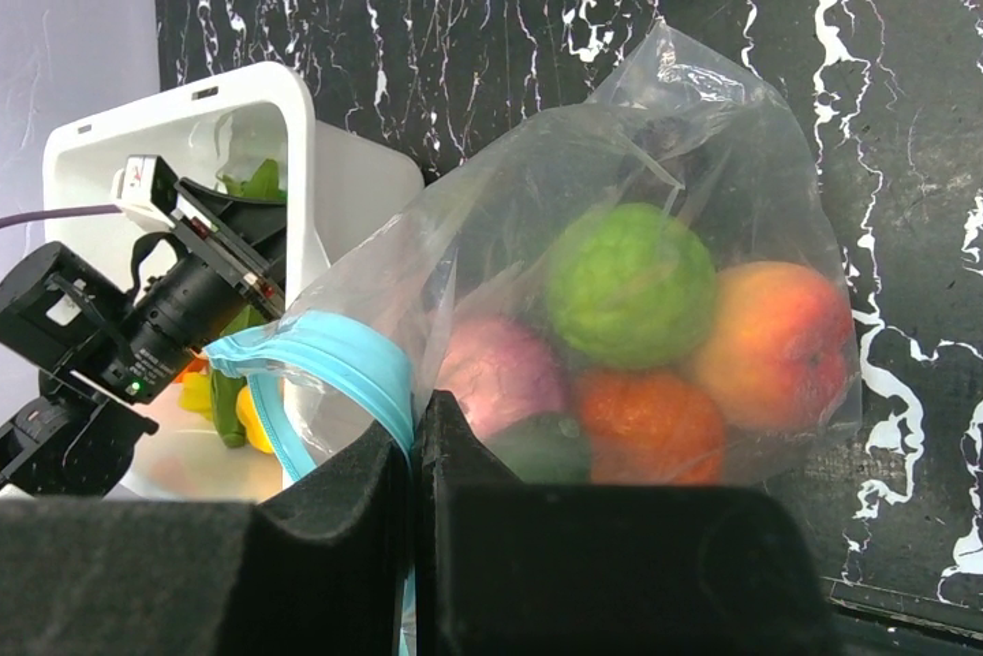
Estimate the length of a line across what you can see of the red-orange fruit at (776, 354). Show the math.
Actual size ≈ 8.1 cm
Edges: (751, 429), (806, 267)
Size in pixels = √((806 - 751)² + (429 - 267)²) = 171 px
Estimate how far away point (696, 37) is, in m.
0.335
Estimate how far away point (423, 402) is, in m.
0.127
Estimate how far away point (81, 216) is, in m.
0.605
